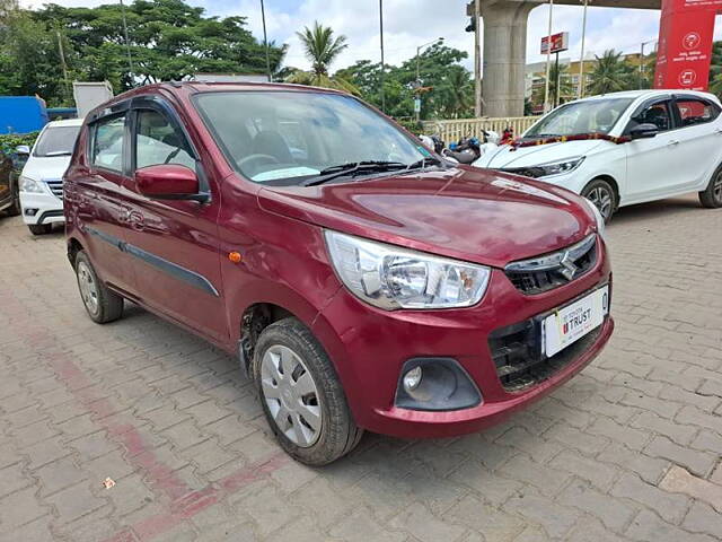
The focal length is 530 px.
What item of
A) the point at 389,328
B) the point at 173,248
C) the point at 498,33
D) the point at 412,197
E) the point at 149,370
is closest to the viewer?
the point at 389,328

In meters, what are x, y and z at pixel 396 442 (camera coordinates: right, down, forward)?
(0.17, 0.83, 2.56)

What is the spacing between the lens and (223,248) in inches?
98.0

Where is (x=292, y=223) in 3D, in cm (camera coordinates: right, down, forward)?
(-28, -20, 216)

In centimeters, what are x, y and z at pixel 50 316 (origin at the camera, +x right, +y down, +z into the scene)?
(-275, 40, 470)

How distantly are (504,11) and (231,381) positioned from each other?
2475 cm

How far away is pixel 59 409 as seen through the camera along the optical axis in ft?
10.0

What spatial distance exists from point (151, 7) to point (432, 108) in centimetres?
2633

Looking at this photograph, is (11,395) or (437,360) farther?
(11,395)

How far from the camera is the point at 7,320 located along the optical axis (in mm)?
4648

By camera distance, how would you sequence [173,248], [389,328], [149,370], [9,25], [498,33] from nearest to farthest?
[389,328] < [173,248] < [149,370] < [498,33] < [9,25]

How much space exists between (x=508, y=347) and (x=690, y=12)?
12.8m

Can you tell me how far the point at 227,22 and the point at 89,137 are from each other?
41.2 metres

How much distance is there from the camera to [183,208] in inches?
107

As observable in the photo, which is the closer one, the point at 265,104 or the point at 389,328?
the point at 389,328

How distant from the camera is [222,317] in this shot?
2666mm

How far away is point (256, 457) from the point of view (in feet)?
8.19

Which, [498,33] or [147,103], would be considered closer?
[147,103]

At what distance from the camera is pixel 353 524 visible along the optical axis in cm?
205

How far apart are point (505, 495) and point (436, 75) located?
56.5m

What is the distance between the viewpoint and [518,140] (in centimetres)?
725

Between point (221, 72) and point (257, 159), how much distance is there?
39679 mm

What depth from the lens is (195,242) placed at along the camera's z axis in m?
2.69
